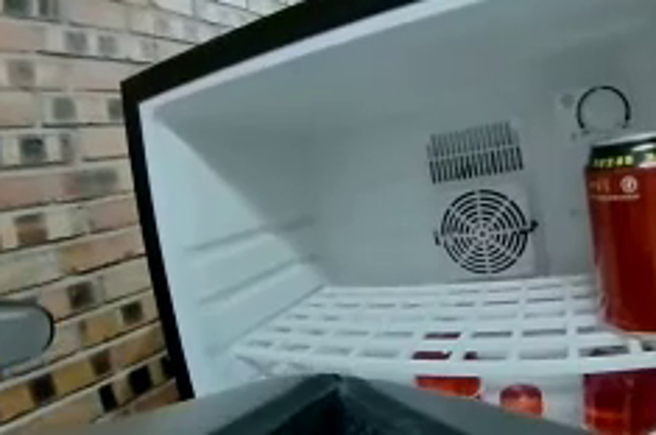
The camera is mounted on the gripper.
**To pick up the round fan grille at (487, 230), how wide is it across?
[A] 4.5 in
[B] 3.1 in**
[B] 3.1 in

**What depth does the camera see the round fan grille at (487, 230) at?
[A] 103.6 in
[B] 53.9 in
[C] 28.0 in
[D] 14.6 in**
[D] 14.6 in

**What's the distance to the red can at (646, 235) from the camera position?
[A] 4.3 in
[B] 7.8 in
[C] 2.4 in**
[B] 7.8 in

